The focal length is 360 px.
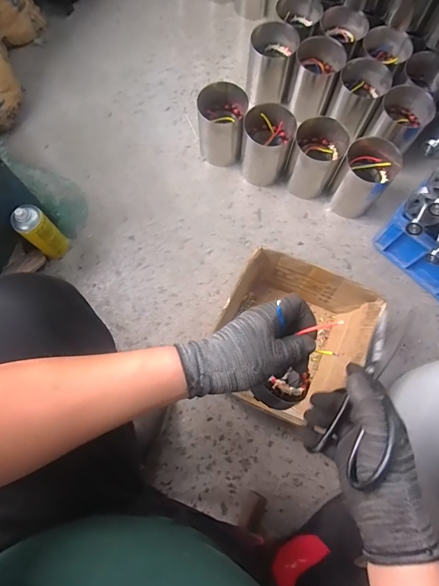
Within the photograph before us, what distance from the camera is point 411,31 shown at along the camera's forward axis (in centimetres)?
88.7

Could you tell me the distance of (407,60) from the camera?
0.87m

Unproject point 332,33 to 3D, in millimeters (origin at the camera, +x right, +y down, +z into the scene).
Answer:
(300, -689, 951)

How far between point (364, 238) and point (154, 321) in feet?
1.84

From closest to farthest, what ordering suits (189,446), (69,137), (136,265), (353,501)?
(353,501), (189,446), (136,265), (69,137)

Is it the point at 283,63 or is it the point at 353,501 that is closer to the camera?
the point at 353,501

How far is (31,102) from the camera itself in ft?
3.28

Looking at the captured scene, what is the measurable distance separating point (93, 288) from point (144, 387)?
58.1 centimetres

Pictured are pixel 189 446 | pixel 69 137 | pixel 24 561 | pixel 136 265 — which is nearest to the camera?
pixel 24 561

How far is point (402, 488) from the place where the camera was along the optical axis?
31.4cm

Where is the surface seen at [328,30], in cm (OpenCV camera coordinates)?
(28.9, -69.5, 94.9)

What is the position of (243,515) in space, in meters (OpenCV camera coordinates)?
(0.048, 0.448, 0.723)

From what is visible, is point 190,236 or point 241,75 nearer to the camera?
point 190,236

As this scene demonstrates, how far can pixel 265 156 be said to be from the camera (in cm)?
86.0

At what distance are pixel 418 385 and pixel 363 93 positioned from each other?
2.418 feet

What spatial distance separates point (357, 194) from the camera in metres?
0.85

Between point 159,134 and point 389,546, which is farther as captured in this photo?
point 159,134

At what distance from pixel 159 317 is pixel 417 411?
0.55 meters

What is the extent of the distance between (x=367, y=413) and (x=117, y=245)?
2.326ft

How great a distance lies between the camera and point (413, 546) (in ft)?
0.98

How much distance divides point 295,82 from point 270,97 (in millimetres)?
80

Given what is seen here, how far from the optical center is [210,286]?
0.87 meters

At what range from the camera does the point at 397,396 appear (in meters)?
0.70
